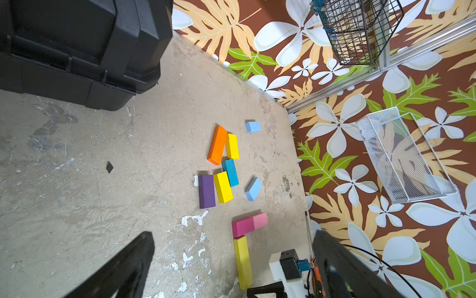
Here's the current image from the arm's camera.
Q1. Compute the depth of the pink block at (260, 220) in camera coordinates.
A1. It's 42.8 cm away.

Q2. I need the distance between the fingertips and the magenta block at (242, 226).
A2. My estimate: 30.6 cm.

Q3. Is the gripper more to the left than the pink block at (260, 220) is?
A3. yes

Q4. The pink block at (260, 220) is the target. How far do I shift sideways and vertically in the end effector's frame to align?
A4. It's 6.1 cm right and 26.4 cm down.

